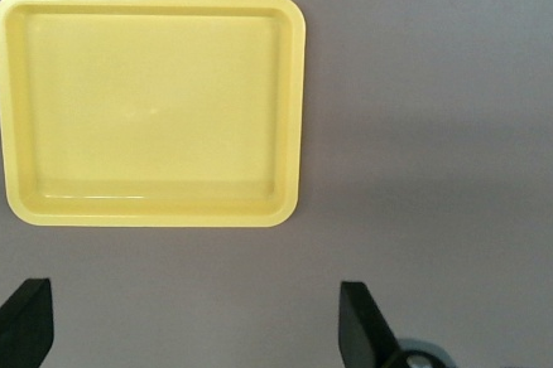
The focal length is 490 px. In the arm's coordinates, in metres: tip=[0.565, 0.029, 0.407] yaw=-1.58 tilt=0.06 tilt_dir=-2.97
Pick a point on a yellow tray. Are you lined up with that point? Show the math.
Yellow tray: at (148, 110)
Spot straight below the gripper: (217, 104)
Offset right in the image ≈ -0.080 m
Offset up in the image ≈ -0.006 m
Image right, in the arm's axes = (cos(yaw), sin(yaw)) = (cos(-1.58), sin(-1.58)) = (-0.009, -1.000)
Image up, in the arm's axes = (-sin(yaw), cos(yaw)) = (1.000, -0.009)
Move = offset right × image right + offset up × image up = -0.080 × (-0.009, -1.000) + (-0.006) × (1.000, -0.009) = (-0.005, 0.080) m
New position = tip + move = (0.565, 0.029) + (-0.005, 0.080) = (0.560, 0.109) m
Length of the move = √((-0.005)² + 0.080²) = 0.080 m
Lined up (within 0.02 m)? 0.080 ≥ 0.02, so no
